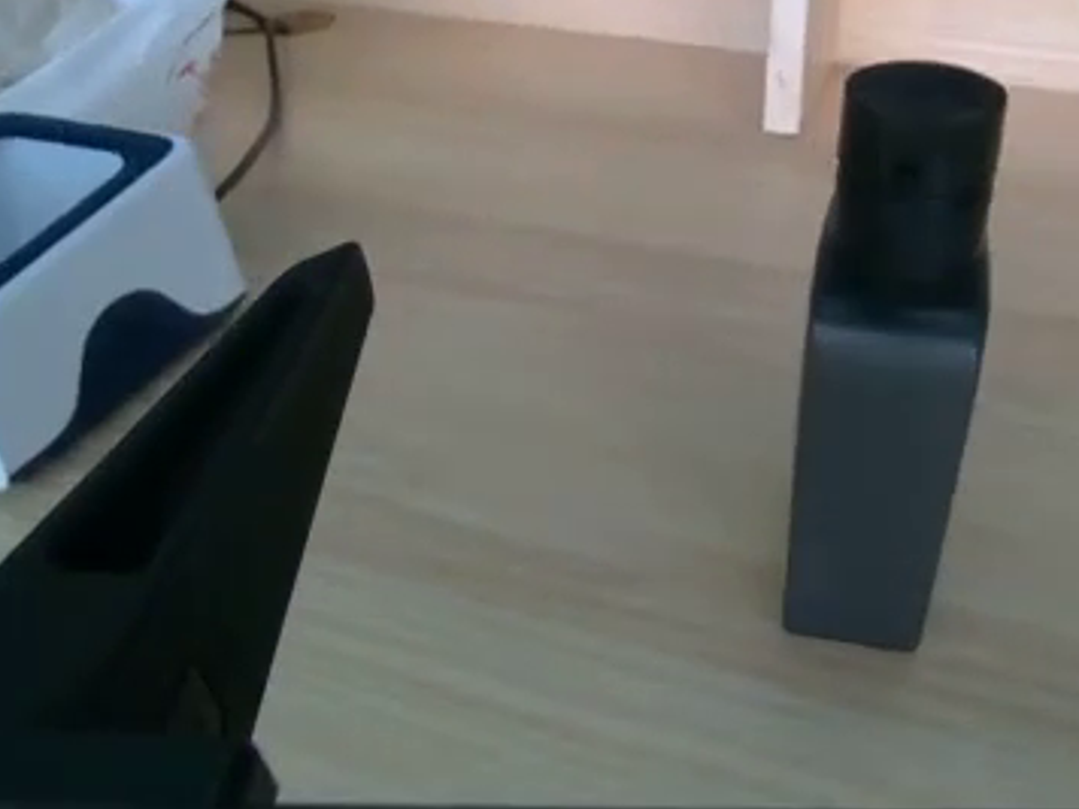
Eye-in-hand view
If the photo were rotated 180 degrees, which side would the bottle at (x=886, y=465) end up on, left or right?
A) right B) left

B

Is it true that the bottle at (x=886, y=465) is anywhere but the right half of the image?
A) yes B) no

B

